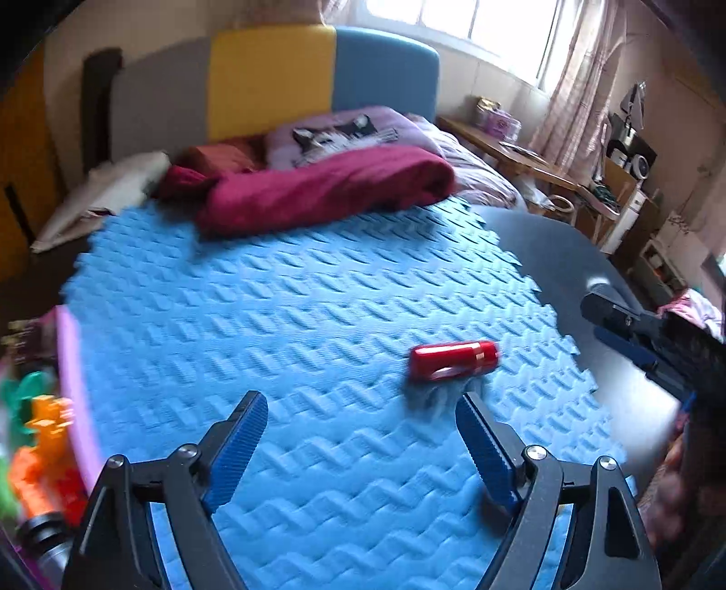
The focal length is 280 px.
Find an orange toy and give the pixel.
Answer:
(46,436)

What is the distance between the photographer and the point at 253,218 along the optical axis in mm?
254

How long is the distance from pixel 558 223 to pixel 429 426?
61.1cm

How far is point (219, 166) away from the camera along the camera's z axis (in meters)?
0.41

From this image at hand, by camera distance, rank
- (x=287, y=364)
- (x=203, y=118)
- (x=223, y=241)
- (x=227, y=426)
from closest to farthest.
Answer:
(x=227, y=426)
(x=287, y=364)
(x=223, y=241)
(x=203, y=118)

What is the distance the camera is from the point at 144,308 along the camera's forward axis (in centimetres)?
19.1

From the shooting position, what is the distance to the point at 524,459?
65mm

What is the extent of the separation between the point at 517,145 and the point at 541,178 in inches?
24.49

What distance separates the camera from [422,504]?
0.14 meters

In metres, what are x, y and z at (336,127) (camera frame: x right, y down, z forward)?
(-0.060, -0.484, 0.593)

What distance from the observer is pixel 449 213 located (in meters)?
0.36

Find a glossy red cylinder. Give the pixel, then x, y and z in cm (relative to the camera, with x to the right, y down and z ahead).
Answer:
(452, 359), at (6.1, 2.8, 17.9)

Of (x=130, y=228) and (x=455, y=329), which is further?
(x=130, y=228)

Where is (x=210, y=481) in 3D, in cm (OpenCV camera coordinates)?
(-4.2, 4.6, 6.0)

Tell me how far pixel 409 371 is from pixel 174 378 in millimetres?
167

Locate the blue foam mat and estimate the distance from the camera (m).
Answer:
(318, 318), 0.213 m

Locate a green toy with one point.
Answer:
(23,390)

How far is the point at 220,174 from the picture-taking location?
26.9cm

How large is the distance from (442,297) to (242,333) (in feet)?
0.57

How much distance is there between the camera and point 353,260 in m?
0.26

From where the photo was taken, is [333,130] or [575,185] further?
[575,185]
